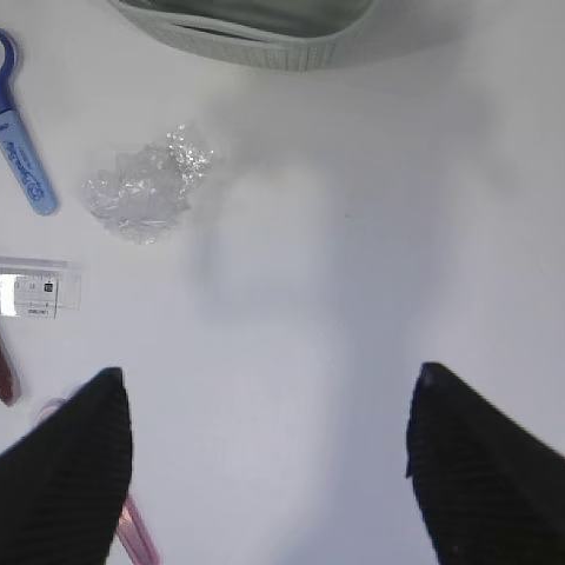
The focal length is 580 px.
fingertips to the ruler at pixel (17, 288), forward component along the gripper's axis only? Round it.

Something like 9 inches.

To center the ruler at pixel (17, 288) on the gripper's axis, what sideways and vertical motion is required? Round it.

Move 6 inches left and 4 inches down.

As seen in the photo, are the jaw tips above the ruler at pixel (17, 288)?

No.

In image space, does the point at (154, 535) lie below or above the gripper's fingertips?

In the 2D image, the point at (154, 535) is below the gripper's fingertips.

